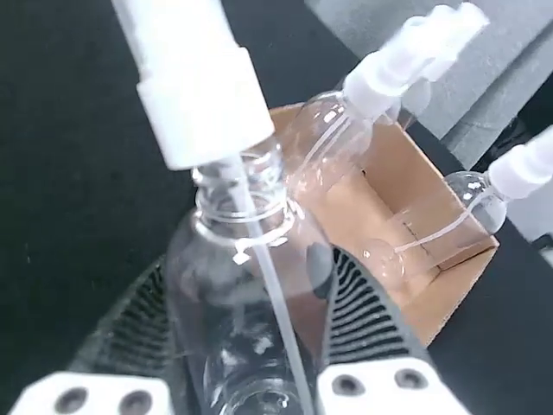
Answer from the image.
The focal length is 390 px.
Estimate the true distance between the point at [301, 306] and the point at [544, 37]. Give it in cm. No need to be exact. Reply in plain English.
About 54 cm.

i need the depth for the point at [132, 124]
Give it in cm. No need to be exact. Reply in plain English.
The depth is 26 cm.

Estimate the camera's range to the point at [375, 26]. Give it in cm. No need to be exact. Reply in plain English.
It's about 55 cm away.

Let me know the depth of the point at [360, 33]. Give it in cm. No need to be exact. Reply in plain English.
56 cm, roughly.

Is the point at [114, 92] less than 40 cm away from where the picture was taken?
Yes.

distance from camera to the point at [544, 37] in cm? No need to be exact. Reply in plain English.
It's roughly 47 cm from the lens.

